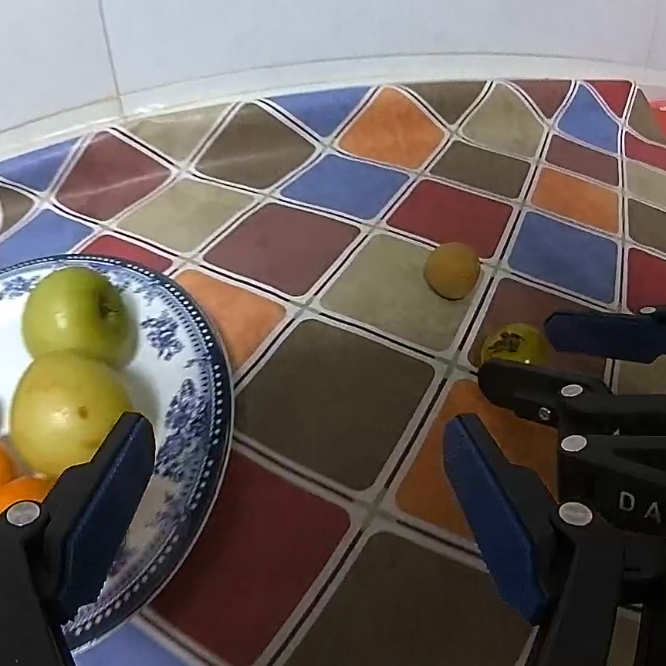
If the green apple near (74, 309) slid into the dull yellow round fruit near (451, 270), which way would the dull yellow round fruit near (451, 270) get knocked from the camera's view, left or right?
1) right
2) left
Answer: 1
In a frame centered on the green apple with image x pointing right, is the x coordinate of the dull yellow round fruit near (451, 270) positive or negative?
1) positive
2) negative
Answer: 1
